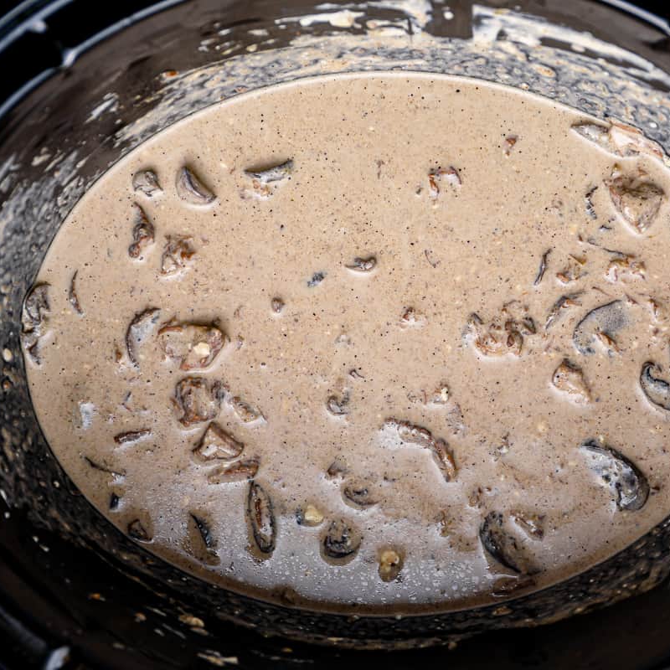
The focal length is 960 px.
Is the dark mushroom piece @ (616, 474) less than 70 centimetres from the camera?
yes
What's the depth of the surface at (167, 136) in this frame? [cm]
32.6 centimetres
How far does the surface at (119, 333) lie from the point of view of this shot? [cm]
32.4 centimetres
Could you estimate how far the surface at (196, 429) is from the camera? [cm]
32.5 centimetres
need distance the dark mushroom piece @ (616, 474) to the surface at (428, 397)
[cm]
6.9 centimetres
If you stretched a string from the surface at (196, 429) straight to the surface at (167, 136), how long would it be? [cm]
10.0 centimetres
